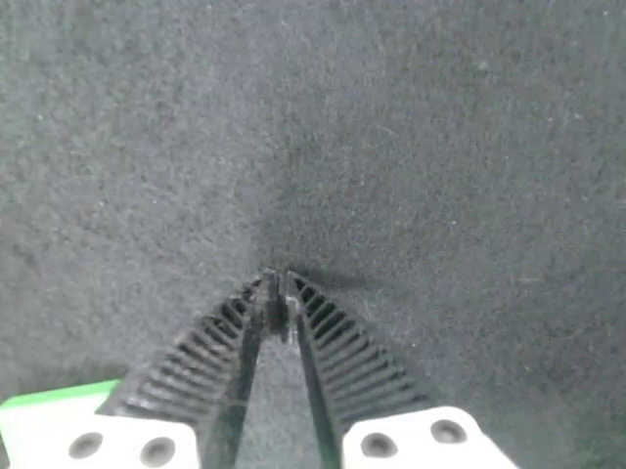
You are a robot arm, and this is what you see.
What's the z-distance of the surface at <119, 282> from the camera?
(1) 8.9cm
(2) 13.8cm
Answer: 2
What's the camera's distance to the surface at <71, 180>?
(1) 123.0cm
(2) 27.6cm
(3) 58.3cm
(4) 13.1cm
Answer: 4
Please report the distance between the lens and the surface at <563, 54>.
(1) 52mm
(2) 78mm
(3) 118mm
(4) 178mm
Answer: 3
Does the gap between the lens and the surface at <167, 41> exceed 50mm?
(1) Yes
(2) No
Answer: 1
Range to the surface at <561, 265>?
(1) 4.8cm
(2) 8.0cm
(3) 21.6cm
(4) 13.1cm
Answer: 4
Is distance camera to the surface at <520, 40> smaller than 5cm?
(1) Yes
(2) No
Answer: 2
